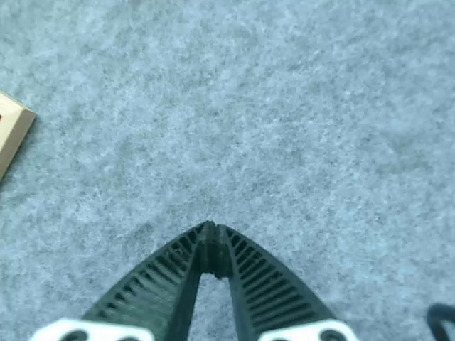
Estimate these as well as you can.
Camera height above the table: 13.5 centimeters
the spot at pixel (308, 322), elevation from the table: 5.0 centimeters
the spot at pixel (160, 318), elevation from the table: 5.7 centimeters
